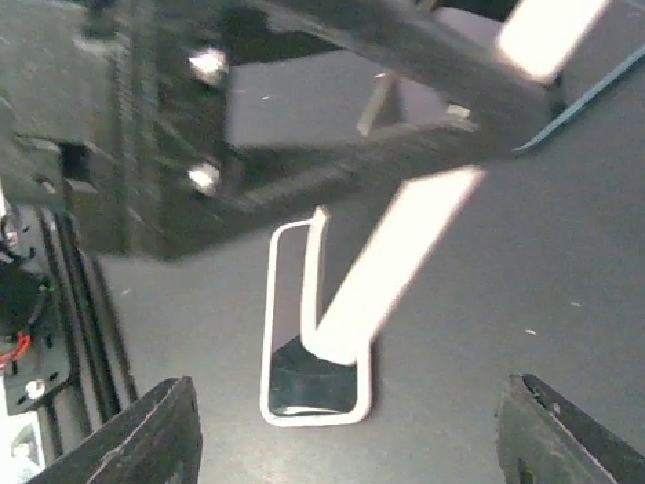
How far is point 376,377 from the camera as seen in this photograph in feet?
1.192

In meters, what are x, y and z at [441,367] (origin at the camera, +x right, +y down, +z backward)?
(0.077, 0.080, -0.349)

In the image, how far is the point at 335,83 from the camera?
0.488 meters

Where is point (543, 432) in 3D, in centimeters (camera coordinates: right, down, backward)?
(3.1, 2.6, -7.5)

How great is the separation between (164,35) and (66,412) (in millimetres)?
446

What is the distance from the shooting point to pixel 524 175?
0.379 meters

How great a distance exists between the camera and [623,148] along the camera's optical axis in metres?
0.357

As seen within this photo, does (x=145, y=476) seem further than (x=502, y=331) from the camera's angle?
No

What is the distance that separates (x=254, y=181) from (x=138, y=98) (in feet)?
0.098

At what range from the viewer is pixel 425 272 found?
0.380 m

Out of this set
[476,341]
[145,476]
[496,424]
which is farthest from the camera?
[476,341]

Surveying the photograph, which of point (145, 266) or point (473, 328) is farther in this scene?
point (145, 266)

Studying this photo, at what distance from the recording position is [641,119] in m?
0.361

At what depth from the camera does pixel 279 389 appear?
14.79 inches

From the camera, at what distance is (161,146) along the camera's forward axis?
94 mm

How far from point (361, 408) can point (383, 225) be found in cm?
24.5

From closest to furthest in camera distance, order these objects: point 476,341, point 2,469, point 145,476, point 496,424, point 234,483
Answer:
point 145,476 → point 496,424 → point 476,341 → point 234,483 → point 2,469

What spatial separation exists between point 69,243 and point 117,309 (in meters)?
0.108

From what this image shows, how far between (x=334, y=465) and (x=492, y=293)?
15.1 cm

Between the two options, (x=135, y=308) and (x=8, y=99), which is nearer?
(x=8, y=99)

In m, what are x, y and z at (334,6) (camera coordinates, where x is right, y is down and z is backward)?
(0.002, -0.039, -0.087)

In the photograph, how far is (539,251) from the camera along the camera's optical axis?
0.353 m

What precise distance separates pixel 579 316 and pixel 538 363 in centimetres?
3.8
